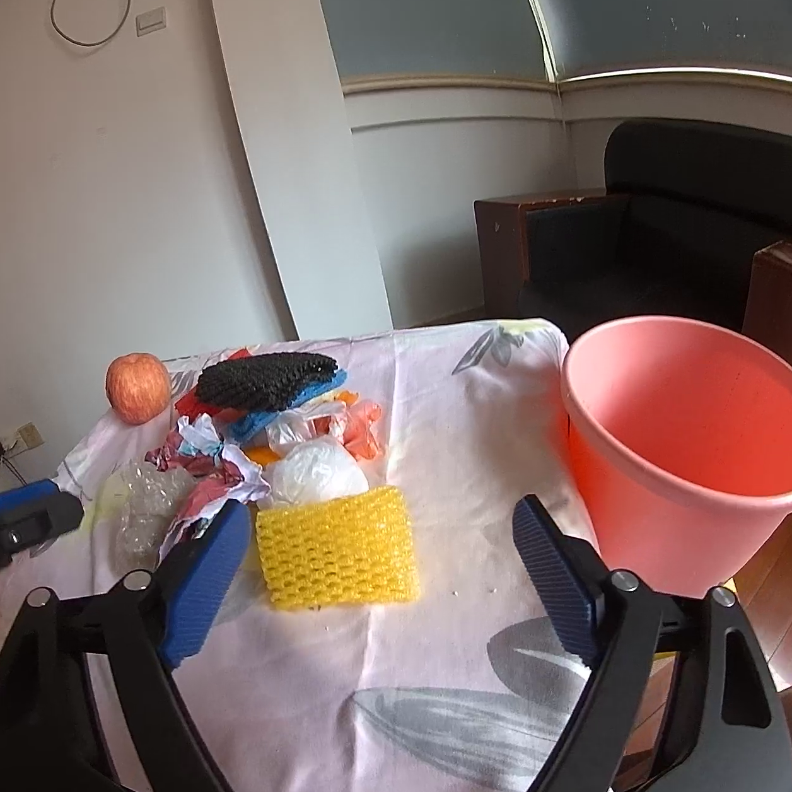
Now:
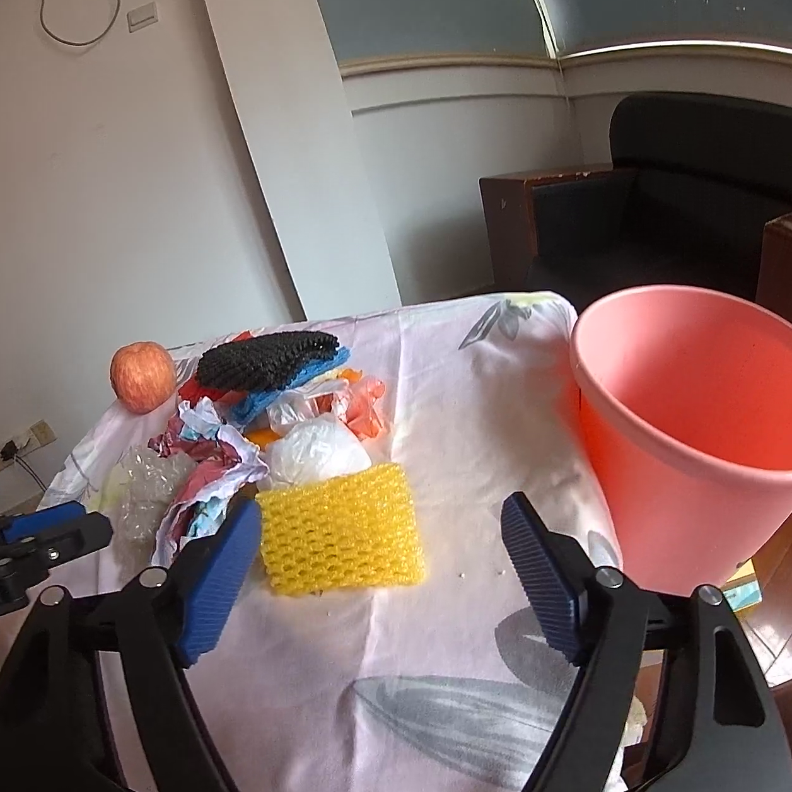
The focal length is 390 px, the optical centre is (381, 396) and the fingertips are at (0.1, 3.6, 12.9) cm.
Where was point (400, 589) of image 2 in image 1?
[396, 605]
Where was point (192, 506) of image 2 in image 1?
[194, 522]
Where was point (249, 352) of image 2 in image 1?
[250, 372]
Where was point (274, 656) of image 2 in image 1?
[274, 668]
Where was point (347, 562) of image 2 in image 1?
[345, 579]
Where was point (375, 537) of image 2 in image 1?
[373, 556]
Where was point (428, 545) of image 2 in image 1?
[423, 564]
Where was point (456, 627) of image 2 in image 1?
[451, 642]
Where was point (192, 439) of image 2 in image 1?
[190, 454]
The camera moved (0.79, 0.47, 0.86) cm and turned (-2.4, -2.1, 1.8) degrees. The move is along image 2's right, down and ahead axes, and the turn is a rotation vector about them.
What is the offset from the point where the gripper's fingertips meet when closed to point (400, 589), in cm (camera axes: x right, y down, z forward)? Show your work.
Match in image 1: (396, 605)
Lens distortion: large, but it mostly cancels out here
Corrected for the turn = (396, 605) rotated by (2.4, 2.1, -1.8) degrees = (416, 584)
Shift in x = 416 − 400 = 16 px
Pixels from centre = 416 − 381 = 35 px
Depth = (focal length × move right − pixels from centre × move ahead) ÷ shift = (390 × 0.79 − 35 × 0.86) ÷ 16 = (308.1 − 30.1) ÷ 16 = 278 ÷ 16 = 17.4 cm
Right of the camera ≈ 0.9 cm
Down from the camera ≈ 9.4 cm
From the fingertips = (right, down, depth) − fingertips = (0.9, 9.4, 17.4) − (0.1, 3.6, 12.9) = (0.8, 5.8, 4.5) cm
Between the fingers? no
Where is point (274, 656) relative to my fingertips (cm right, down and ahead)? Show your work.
Match in image 1: (274, 668)
Lens distortion: large, but it mostly cancels out here
Corrected for the turn = (274, 668) rotated by (2.4, 2.1, -1.8) degrees = (300, 645)
Shift in x = 300 − 274 = 26 px
Pixels from centre = 300 − 381 = -81 px
Depth = (focal length × move right − pixels from centre × move ahead) ÷ shift = (390 × 0.79 − (-81) × 0.86) ÷ 26 = (308.1 − (-69.66)) ÷ 26 = 377.76 ÷ 26 = 14.5 cm
Right of the camera ≈ -4.9 cm
Down from the camera ≈ 12.0 cm
From the fingertips = (right, down, depth) − fingertips = (-4.9, 12.0, 14.5) − (0.1, 3.6, 12.9) = (-5.0, 8.4, 1.6) cm
Between the fingers? no
